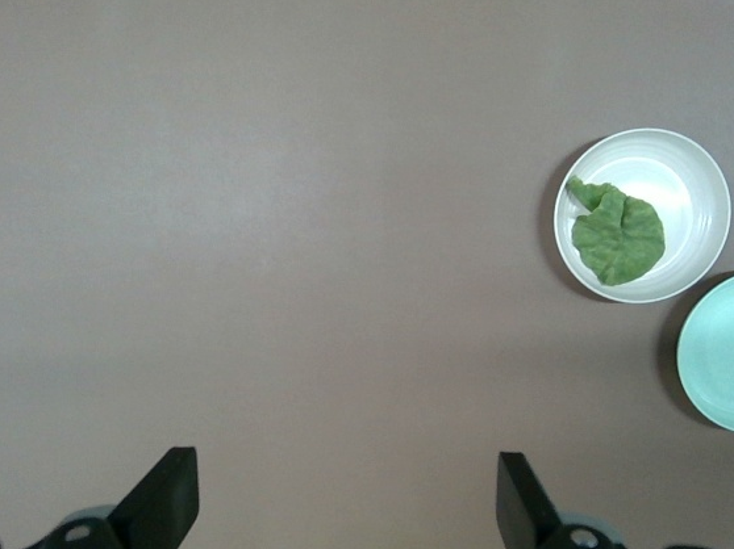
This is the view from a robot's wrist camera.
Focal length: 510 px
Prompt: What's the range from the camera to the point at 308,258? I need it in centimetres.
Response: roughly 62.5 centimetres

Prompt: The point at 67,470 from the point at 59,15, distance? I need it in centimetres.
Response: roughly 57.2 centimetres

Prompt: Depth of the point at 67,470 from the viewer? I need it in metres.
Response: roughly 0.674 metres

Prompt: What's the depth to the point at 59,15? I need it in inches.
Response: roughly 24.3 inches

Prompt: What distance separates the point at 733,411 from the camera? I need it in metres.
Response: roughly 0.595 metres

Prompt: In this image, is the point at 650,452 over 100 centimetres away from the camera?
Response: no

